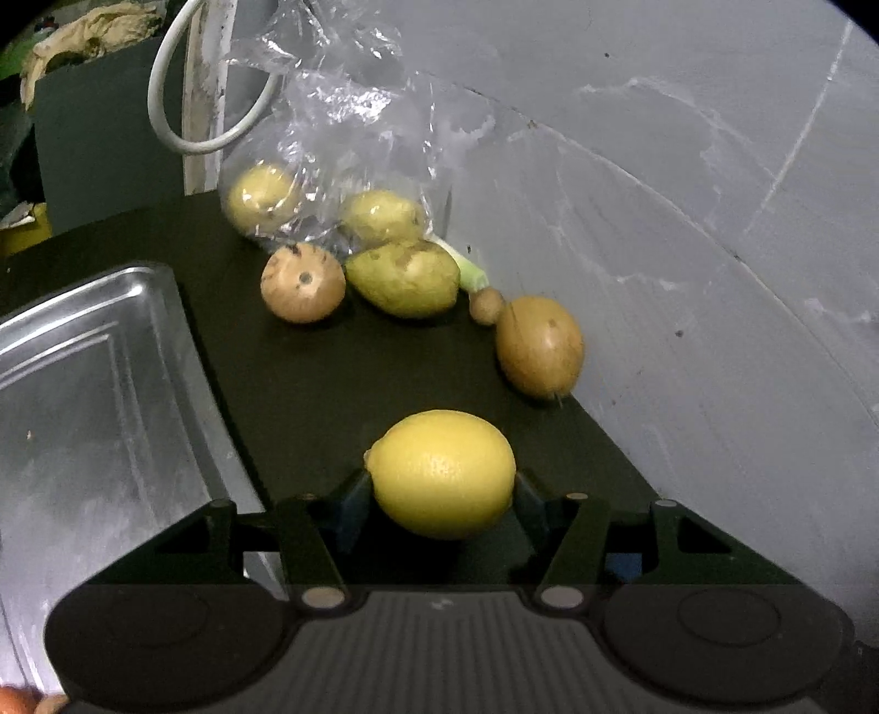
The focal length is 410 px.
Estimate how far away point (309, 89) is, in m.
0.21
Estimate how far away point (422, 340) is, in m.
0.26
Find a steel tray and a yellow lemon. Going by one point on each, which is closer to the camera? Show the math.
Steel tray: at (92, 384), depth ≈ 16.8 cm
Yellow lemon: at (441, 473), depth ≈ 13.9 cm
Comparison: 13.9 < 16.8
Closer: yellow lemon
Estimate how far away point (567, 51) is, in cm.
17.5
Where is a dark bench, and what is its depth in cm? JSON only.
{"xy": [329, 379], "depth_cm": 22.3}
